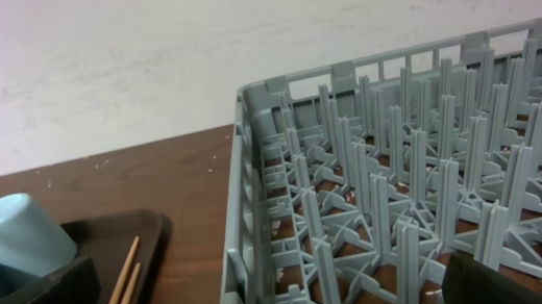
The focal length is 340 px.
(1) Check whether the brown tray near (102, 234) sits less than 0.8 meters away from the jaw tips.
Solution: Yes
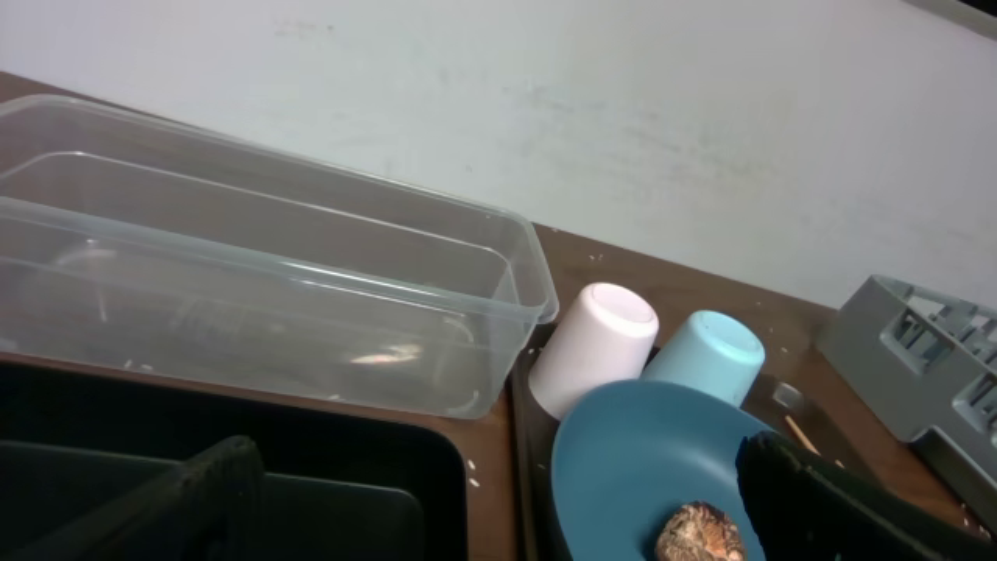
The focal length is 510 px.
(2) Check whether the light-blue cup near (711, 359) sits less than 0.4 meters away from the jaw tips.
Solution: Yes
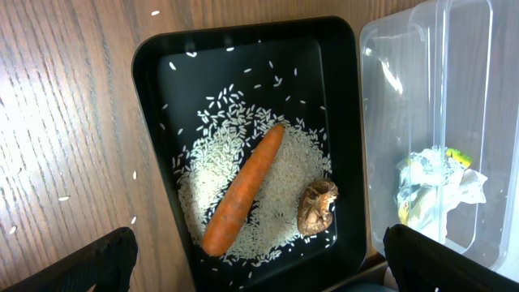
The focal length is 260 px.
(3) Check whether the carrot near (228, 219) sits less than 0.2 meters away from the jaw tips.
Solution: Yes
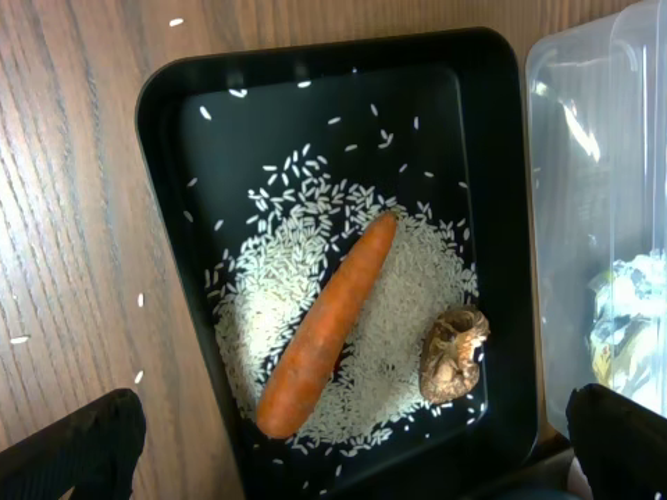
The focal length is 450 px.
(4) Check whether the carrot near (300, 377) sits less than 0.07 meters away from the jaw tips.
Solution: No
